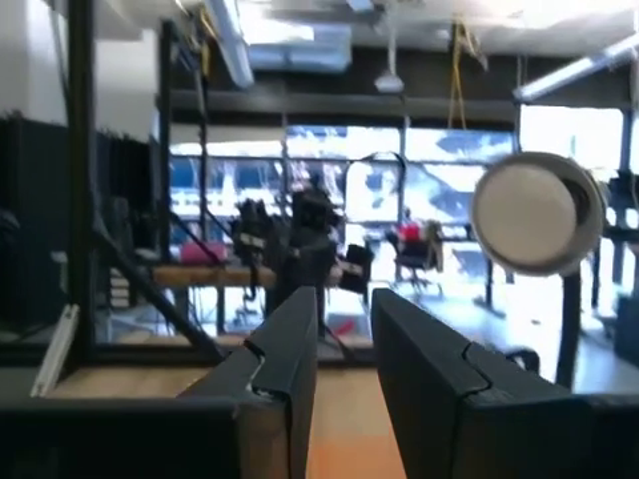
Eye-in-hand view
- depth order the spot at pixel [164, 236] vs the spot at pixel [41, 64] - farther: The spot at pixel [41, 64].
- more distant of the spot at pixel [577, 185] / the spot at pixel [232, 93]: The spot at pixel [232, 93].
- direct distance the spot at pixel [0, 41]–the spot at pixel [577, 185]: 12.5 ft.
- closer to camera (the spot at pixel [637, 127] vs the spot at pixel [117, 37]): The spot at pixel [117, 37].
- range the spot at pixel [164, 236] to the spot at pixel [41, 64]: 5.8 ft.
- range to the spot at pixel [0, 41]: 9.7 ft.
